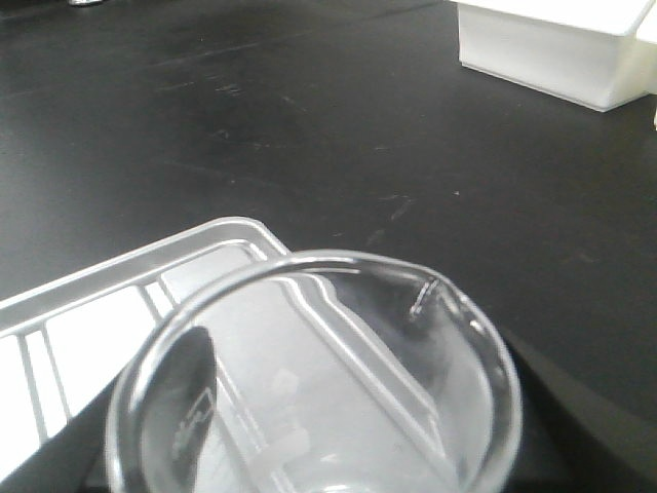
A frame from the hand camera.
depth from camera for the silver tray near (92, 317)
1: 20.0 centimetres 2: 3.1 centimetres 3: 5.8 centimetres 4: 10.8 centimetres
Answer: 1
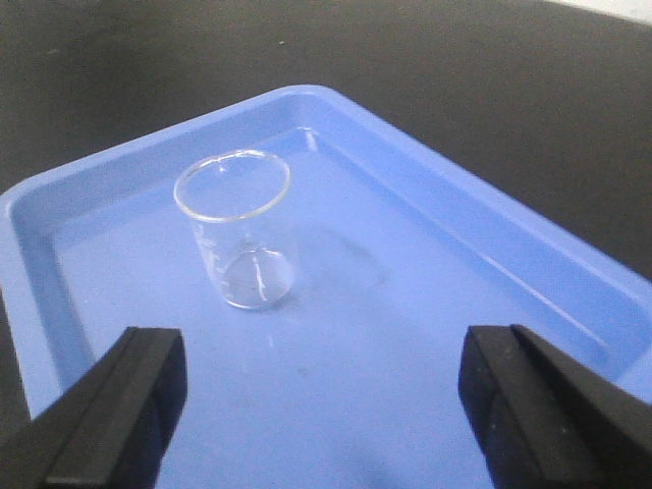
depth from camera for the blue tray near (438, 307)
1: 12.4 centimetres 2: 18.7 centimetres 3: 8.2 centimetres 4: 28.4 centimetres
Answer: 4
